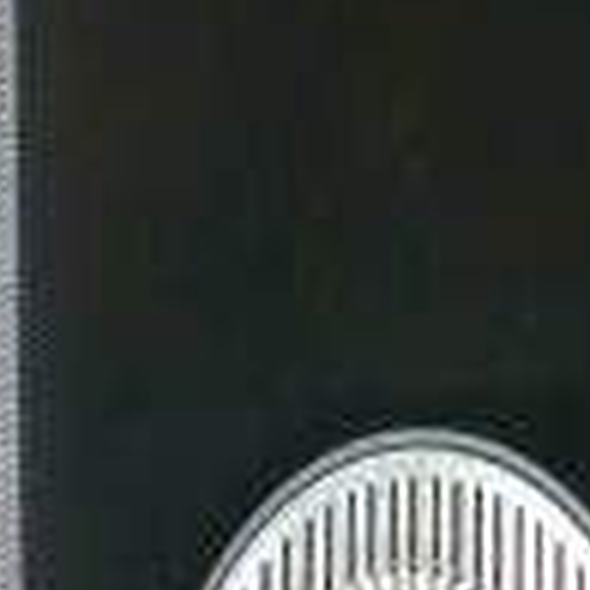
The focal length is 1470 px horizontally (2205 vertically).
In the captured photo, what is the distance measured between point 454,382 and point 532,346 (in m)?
0.024

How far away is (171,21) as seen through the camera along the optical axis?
423mm

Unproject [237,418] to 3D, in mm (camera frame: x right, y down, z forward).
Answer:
(-16, 23, 422)

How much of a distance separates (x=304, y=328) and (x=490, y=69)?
0.242 feet

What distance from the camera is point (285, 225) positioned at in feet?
1.388

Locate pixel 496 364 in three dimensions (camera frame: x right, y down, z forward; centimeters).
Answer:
(5.8, 1.3, 42.3)

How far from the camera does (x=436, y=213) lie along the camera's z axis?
16.68 inches

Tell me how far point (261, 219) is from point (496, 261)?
0.068 metres

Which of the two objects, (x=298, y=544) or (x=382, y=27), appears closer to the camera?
(x=298, y=544)

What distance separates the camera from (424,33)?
1.392ft

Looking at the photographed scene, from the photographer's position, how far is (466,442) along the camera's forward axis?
15.78 inches

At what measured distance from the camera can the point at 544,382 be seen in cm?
42.3

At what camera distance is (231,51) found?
423 mm

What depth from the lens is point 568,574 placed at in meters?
0.400

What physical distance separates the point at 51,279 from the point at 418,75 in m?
0.111

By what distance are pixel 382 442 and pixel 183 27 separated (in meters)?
0.098

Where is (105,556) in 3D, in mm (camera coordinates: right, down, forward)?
(-52, 49, 421)

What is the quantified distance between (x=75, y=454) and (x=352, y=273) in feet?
0.277

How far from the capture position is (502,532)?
15.75 inches
